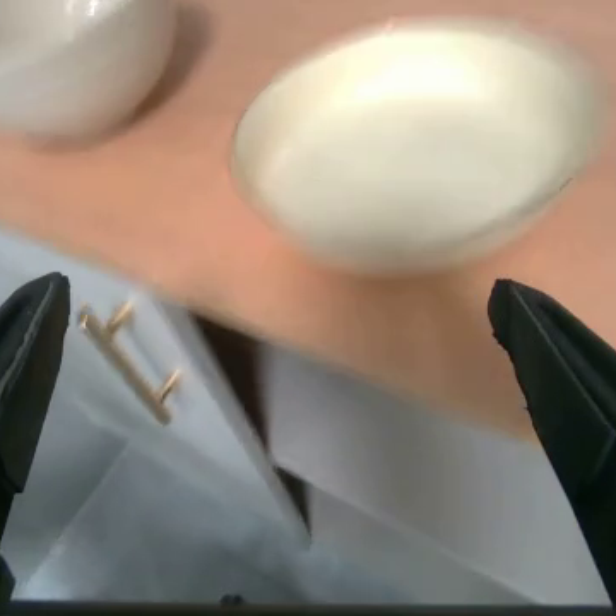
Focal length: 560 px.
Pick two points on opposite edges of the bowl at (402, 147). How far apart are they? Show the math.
True span ≈ 13.9 cm
Endpoints: (233, 147), (594, 147)
Span in pixels = 594 - 233 = 361 px
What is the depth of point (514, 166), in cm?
22.1
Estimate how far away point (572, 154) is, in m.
0.209
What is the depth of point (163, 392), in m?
0.420
